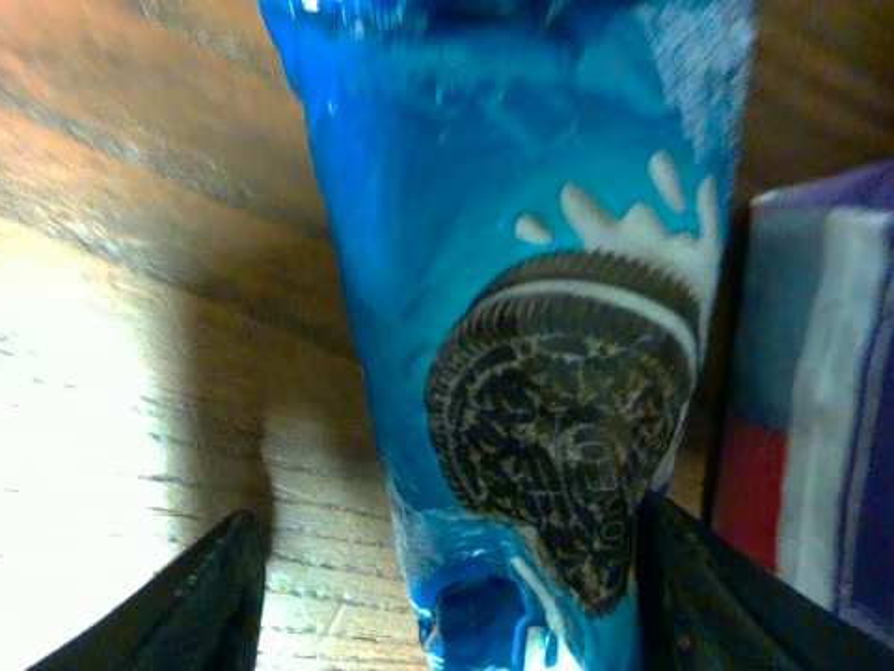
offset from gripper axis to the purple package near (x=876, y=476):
Right: 59 mm, up: 22 mm.
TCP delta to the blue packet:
Right: 10 mm, up: 65 mm, back: 3 mm.
